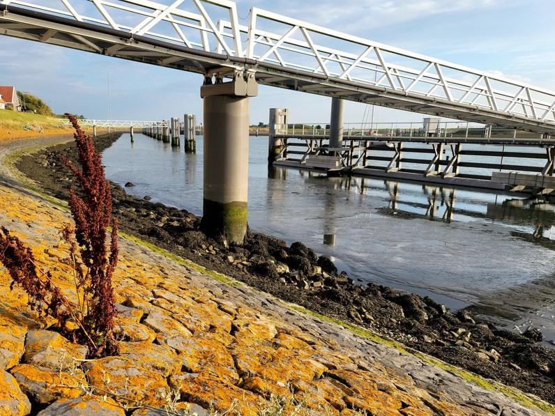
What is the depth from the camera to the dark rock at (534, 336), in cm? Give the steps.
Edge pixels: (525, 330), (543, 340)
Actual span across the line of sight ≈ 37.5 cm
Apparent span = sqrt((543 - 525)^2 + (340 - 330)^2) = 21 px
Focal length ≈ 410 px
Distance = focal length * actual span / apparent span = 410 * 37.5 / 21 = 732.1 cm
